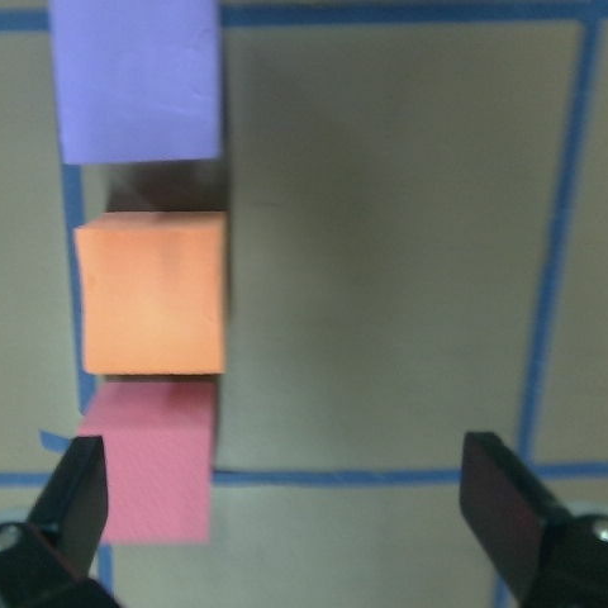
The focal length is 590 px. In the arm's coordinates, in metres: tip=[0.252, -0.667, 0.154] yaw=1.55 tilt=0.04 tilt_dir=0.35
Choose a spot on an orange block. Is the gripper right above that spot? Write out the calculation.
Orange block: at (152, 266)
Spot straight below the gripper: (265, 304)
Offset right in the image ≈ -0.048 m
Offset up in the image ≈ 0.032 m
Image right, in the arm's axes = (cos(yaw), sin(yaw)) = (cos(1.55), sin(1.55)) = (0.021, 1.000)
Image up, in the arm's axes = (-sin(yaw), cos(yaw)) = (-1.000, 0.021)
Move = offset right × image right + offset up × image up = -0.048 × (0.021, 1.000) + 0.032 × (-1.000, 0.021) = (-0.033, -0.047) m
New position = tip + move = (0.252, -0.667) + (-0.033, -0.047) = (0.219, -0.714) m
Length of the move = √((-0.033)² + (-0.047)²) = 0.057 m
Lined up (within 0.02 m)? 0.057 ≥ 0.02, so no
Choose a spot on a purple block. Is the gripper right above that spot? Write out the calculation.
Purple block: at (136, 62)
Spot straight below the gripper: (265, 304)
Offset right in the image ≈ -0.049 m
Offset up in the image ≈ 0.110 m
Image right, in the arm's axes = (cos(yaw), sin(yaw)) = (cos(1.55), sin(1.55)) = (0.021, 1.000)
Image up, in the arm's axes = (-sin(yaw), cos(yaw)) = (-1.000, 0.021)
Move = offset right × image right + offset up × image up = -0.049 × (0.021, 1.000) + 0.110 × (-1.000, 0.021) = (-0.111, -0.047) m
New position = tip + move = (0.252, -0.667) + (-0.111, -0.047) = (0.141, -0.714) m
Length of the move = √((-0.111)² + (-0.047)²) = 0.121 m
Lined up (within 0.02 m)? 0.121 ≥ 0.02, so no
